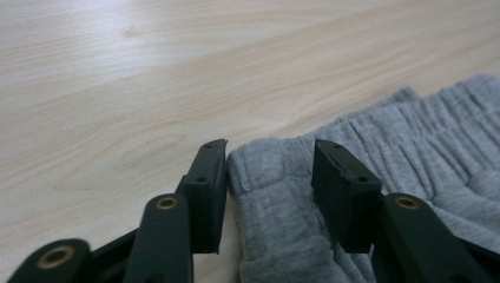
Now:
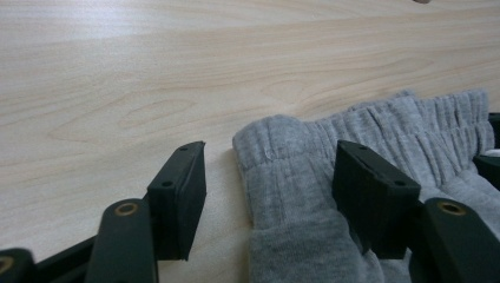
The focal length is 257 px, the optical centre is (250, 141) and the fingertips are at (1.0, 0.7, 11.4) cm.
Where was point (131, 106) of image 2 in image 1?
[125, 149]
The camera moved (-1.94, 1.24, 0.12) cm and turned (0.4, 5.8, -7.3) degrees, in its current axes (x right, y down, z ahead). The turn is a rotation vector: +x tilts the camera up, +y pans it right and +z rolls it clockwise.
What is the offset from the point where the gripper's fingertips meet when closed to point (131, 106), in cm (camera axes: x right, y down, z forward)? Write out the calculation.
Same point in image 1: (125, 149)
Lens distortion: small
Without the rotation = (125, 149) rotated by (-0.4, -5.8, 7.3) degrees = (91, 133)
Shift in x = 91 - 131 = -40 px
Pixels from centre = 91 - 250 = -159 px
Depth = (focal length * move right - pixels from centre * move ahead) / shift = (257 * (-1.94) - (-159) * 0.12) / (-40) = (-498.58 - (-19.08)) / (-40) = -479.5 / (-40) = 12.0 cm
Right of the camera = (x - centre x) * depth / focal length = (131 - 250) * 12.0 / 257 = -5.6 cm
Down from the camera = (y - centre y) * depth / focal length = (106 - 141) * 12.0 / 257 = -1.6 cm
Offset = (right, down, depth) - fingertips = (-5.6, -1.6, 12.0) - (1.0, 0.7, 11.4) = (-6.6, -2.3, 0.6) cm
Would closing now pinch that exact spot? no
